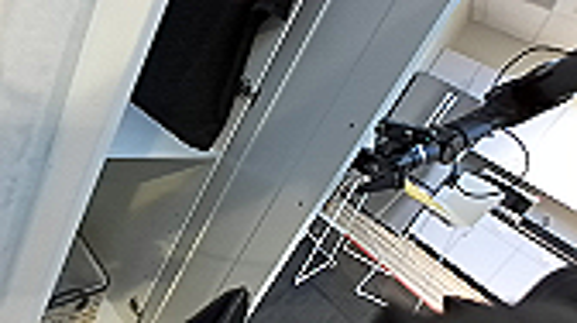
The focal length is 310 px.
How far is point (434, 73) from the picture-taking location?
334.6 centimetres

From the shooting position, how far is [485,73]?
3.132 meters

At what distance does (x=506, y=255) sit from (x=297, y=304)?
87.24 inches

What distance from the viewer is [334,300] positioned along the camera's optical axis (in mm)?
1844

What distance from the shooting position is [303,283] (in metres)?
1.851

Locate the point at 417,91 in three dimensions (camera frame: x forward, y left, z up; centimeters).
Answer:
(333.0, -143.3, 84.9)

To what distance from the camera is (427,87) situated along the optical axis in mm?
3289

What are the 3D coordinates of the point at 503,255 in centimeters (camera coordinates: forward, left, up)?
(277.6, -197.5, -78.1)

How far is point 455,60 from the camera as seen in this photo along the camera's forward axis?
10.747 feet

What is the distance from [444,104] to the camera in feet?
10.588

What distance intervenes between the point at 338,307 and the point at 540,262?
80.83 inches

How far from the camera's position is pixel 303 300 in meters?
1.723

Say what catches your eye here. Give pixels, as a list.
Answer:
- white inner shelf (145, 142)
- open door (345, 128)
